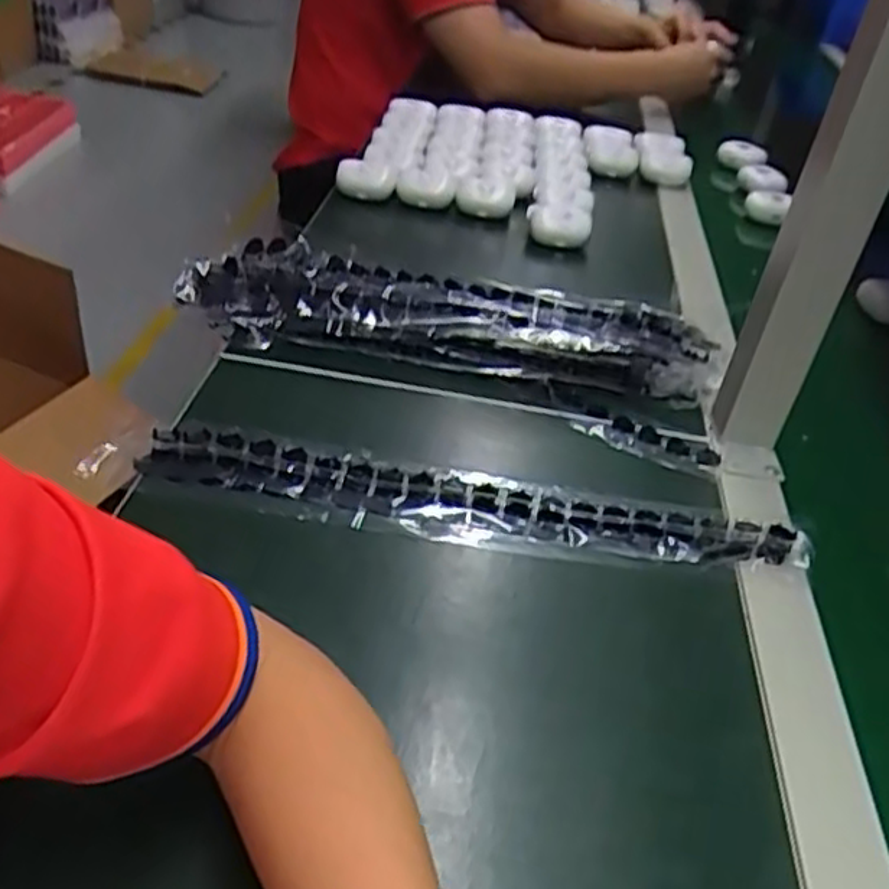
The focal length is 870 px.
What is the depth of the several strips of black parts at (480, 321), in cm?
65.1
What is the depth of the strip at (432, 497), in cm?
51.5
